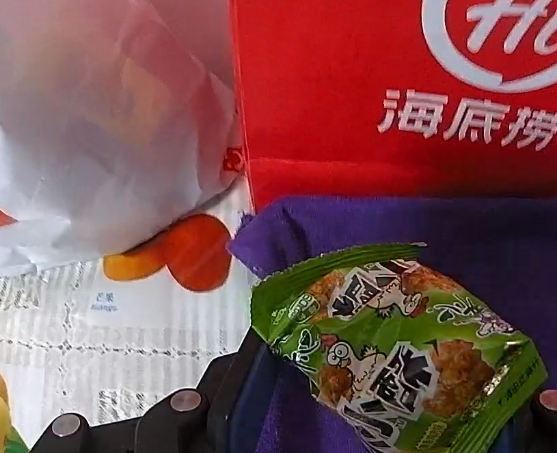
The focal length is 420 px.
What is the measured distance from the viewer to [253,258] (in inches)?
8.04

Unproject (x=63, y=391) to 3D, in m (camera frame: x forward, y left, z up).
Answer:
(0.204, 0.126, -0.091)

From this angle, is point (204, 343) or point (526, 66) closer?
point (526, 66)

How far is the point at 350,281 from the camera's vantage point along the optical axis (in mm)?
109

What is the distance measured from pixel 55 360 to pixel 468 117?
0.850 feet

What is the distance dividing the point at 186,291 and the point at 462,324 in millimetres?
179

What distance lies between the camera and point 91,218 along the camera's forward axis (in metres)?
0.195

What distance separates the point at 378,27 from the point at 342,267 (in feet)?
0.304

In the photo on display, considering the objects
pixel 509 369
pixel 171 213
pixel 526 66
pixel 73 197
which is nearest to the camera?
pixel 509 369

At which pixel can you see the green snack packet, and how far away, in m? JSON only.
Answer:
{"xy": [400, 369], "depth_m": 0.084}

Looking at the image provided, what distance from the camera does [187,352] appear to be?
0.217 m

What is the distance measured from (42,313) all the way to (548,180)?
12.66 inches

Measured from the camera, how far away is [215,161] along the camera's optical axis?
25.2 centimetres

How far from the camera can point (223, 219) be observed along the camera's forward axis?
26.2cm

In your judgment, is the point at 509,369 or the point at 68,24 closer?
the point at 509,369

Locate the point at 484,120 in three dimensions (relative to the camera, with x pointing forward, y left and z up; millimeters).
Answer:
(181, -98, 52)

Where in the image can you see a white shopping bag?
[0,66]

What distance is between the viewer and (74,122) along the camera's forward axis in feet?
0.496

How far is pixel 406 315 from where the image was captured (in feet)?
0.302
